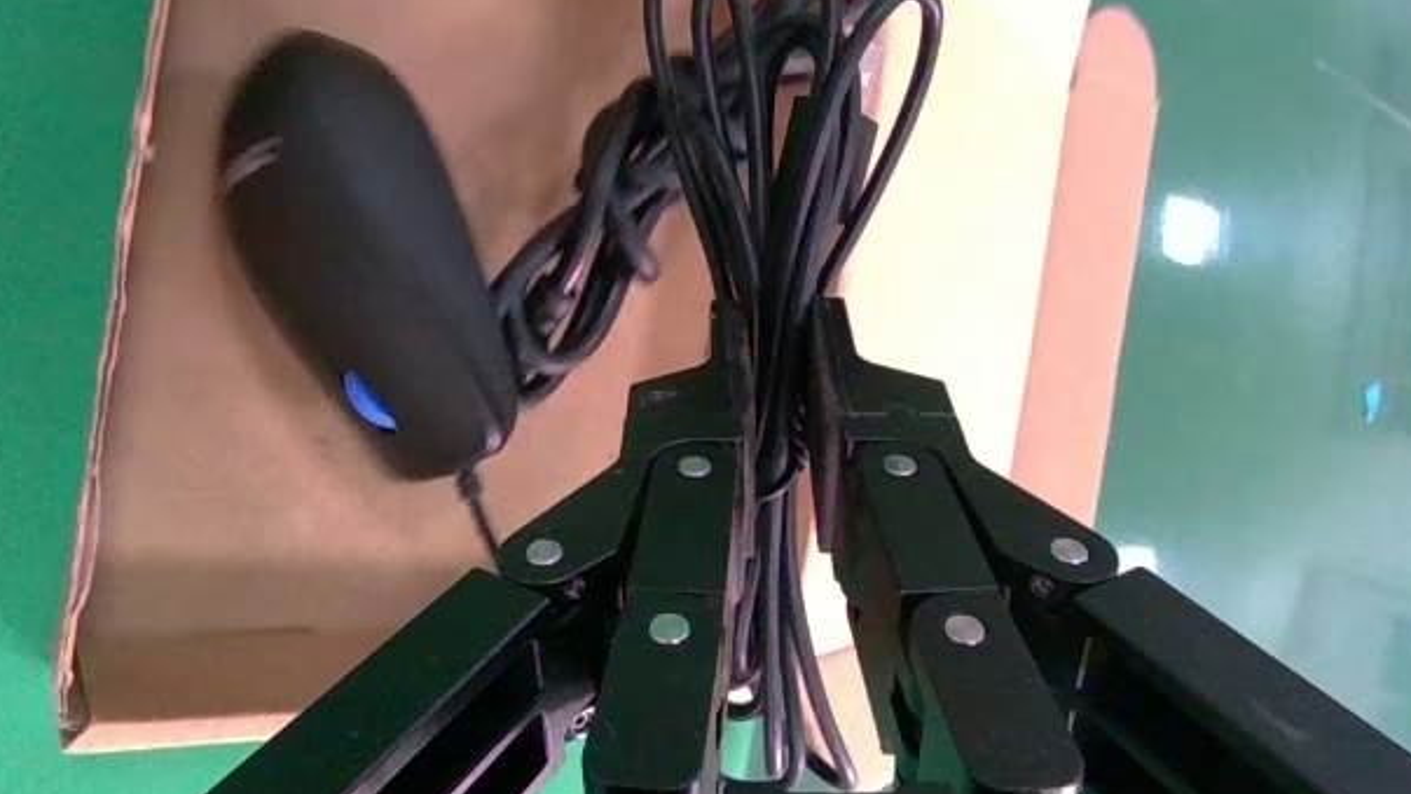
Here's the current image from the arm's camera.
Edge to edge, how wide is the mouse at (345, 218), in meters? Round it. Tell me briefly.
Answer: 0.05 m
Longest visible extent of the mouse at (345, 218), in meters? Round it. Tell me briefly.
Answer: About 0.11 m.
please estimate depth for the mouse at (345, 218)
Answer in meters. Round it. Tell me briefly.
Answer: About 0.23 m.
